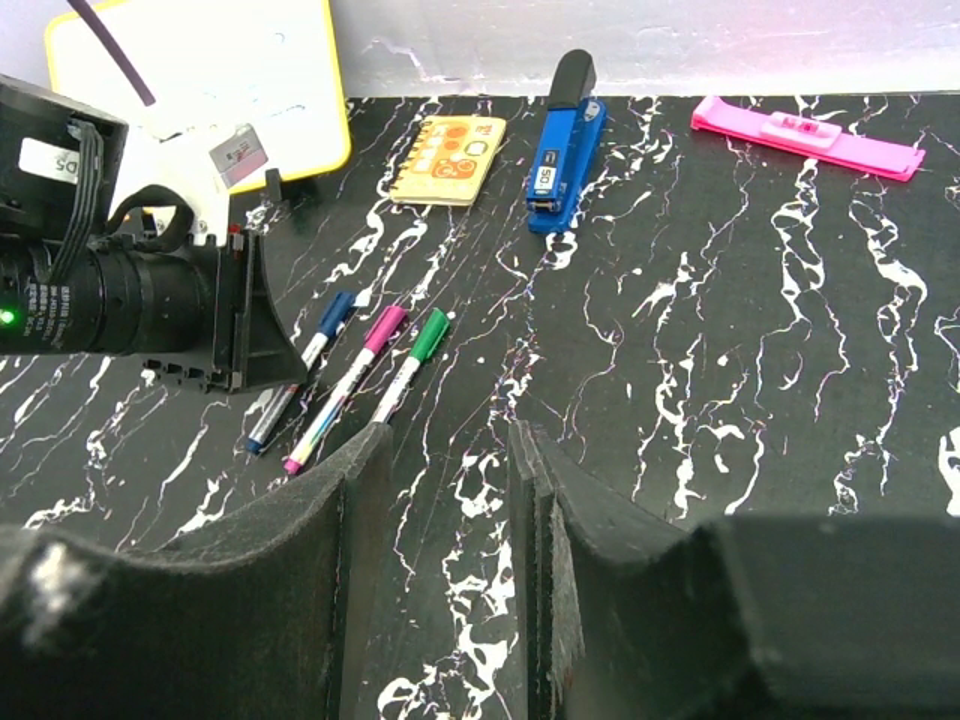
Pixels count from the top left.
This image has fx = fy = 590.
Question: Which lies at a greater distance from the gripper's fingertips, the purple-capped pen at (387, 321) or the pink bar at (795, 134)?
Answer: The pink bar.

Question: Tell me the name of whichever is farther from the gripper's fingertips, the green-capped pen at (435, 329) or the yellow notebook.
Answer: The yellow notebook.

